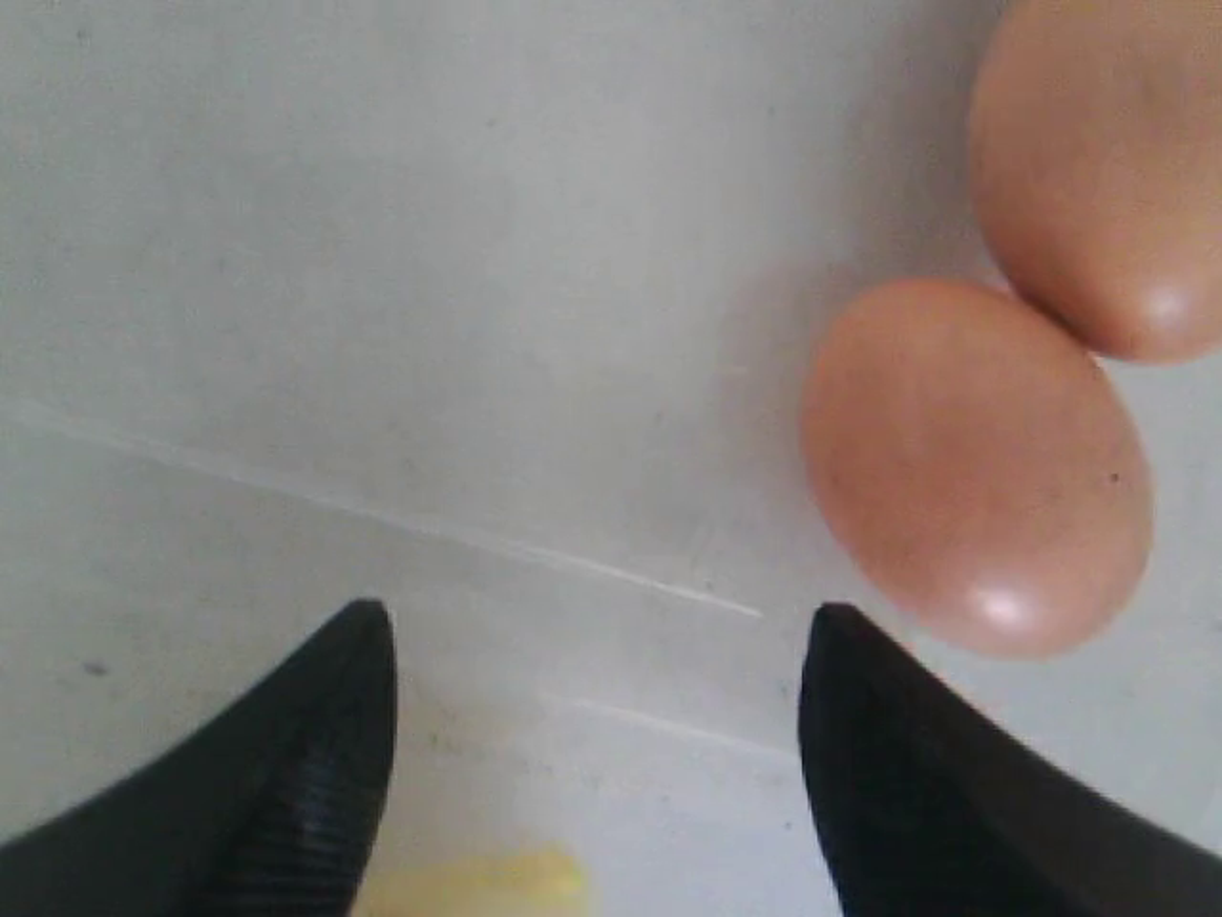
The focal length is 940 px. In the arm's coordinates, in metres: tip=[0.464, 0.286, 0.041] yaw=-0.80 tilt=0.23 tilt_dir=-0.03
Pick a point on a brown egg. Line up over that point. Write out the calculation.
Brown egg: at (978, 463)
Spot straight below the gripper: (565, 570)
Error right in the image: about 0.041 m
Error up in the image: about 0.030 m
Image right, in the arm's axes = (cos(yaw), sin(yaw)) = (cos(-0.80), sin(-0.80)) = (0.697, -0.717)
Image up, in the arm's axes = (-sin(yaw), cos(yaw)) = (0.717, 0.697)
Move = error right * image right + error up * image up = 0.041 * (0.697, -0.717) + 0.030 * (0.717, 0.697) = (0.050, -0.008) m
Goal = tip + move = (0.464, 0.286) + (0.050, -0.008) = (0.514, 0.278) m
Distance to move = sqrt(0.050^2 + (-0.008)^2) = 0.051 m
Lined up before moving (within 0.02 m)? 0.051 >= 0.02, so no
